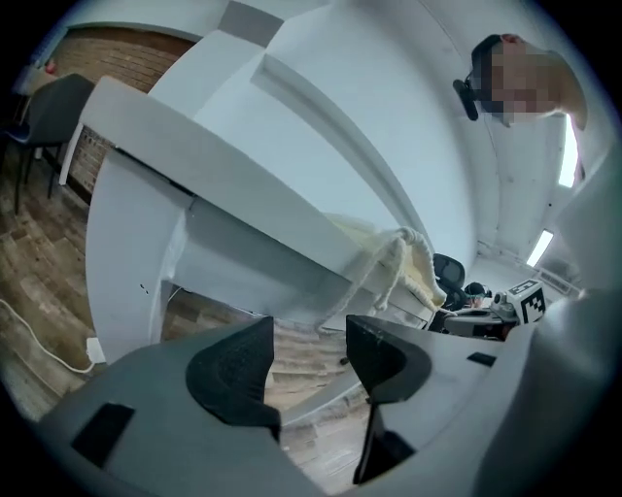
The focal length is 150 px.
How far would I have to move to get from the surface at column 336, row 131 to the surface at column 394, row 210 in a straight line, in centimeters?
90.6 cm
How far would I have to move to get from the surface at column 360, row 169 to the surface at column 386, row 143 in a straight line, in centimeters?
28.7 cm
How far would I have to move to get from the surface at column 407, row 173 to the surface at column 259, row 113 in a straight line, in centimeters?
122.4 cm
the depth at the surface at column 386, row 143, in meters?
0.899 m
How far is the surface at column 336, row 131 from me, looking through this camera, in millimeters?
899 mm
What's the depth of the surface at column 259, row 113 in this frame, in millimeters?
702 mm
